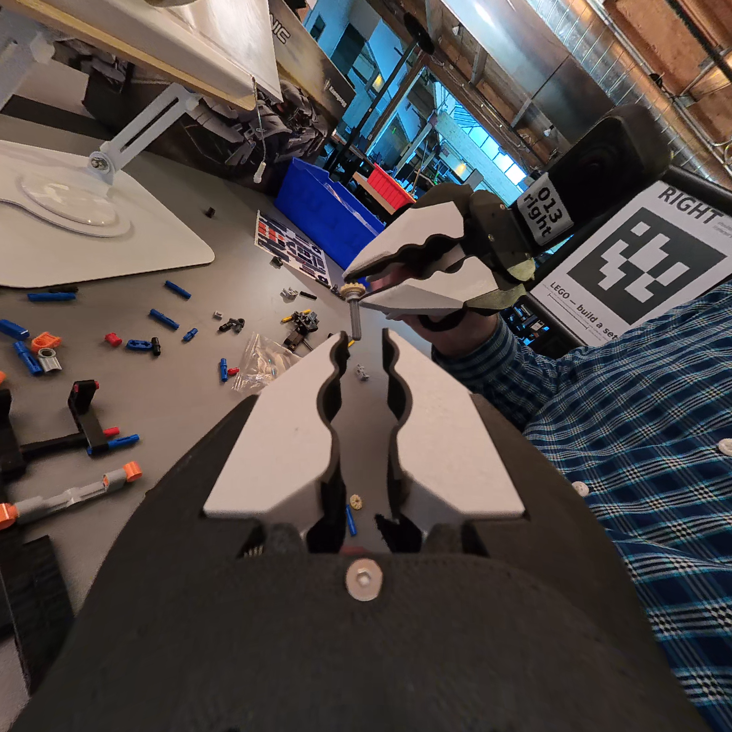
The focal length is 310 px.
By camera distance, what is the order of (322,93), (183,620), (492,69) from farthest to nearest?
(492,69)
(322,93)
(183,620)

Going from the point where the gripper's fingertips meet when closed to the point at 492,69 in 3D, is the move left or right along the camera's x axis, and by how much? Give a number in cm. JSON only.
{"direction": "right", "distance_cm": 197.8}

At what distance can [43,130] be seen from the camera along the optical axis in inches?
13.04

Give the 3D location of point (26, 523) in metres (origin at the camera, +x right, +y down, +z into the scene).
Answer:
(-0.156, 0.073, 0.141)

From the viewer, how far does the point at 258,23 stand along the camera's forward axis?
33.4 cm

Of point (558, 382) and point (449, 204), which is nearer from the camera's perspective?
point (449, 204)

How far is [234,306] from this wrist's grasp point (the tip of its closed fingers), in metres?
0.251

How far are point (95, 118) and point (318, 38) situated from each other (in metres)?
6.600

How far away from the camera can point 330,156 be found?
4.095 metres

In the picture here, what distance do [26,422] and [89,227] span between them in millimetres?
198

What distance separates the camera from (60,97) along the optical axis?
1.295 ft

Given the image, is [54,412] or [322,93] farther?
[322,93]

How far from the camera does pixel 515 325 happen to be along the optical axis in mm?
2276

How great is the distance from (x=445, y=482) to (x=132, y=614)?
6.0 cm

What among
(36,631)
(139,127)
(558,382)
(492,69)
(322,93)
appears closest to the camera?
(36,631)

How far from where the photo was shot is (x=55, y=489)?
15.5 centimetres

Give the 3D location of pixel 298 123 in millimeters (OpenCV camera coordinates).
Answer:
(-130, -464, 588)

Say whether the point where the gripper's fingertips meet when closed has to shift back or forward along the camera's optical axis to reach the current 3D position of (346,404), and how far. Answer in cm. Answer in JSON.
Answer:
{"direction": "forward", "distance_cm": 21.1}

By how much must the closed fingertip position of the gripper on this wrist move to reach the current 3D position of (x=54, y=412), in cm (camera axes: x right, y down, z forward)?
(-17.9, 4.2, 2.4)

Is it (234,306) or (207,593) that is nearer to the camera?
(207,593)

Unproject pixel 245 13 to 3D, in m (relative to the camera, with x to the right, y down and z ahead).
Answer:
(-0.120, -0.350, 0.305)

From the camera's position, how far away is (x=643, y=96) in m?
2.772

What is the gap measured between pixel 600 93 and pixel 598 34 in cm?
62.8

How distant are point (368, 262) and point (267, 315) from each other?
0.254 m

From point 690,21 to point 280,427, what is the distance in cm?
399.7

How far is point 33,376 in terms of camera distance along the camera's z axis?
18.1 centimetres

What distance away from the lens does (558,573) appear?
2.09 inches
